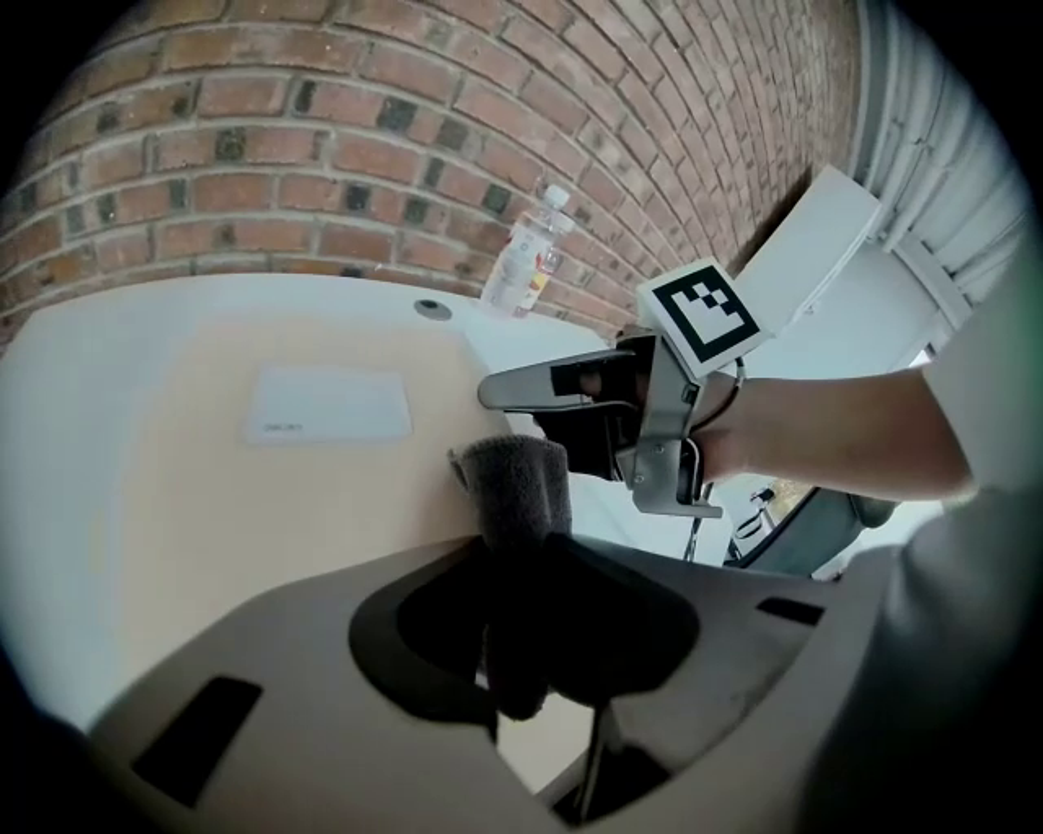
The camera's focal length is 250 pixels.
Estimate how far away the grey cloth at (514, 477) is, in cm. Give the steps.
Physical span ≈ 4.6 cm
Endpoints: (501, 437), (537, 545)
Apparent span = sqrt((537 - 501)^2 + (545 - 437)^2) = 114 px
Depth = focal length * physical span / apparent span = 250 * 4.6 / 114 = 10.1 cm
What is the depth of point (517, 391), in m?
0.163
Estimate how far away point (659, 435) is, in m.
0.134
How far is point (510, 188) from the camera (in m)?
0.302
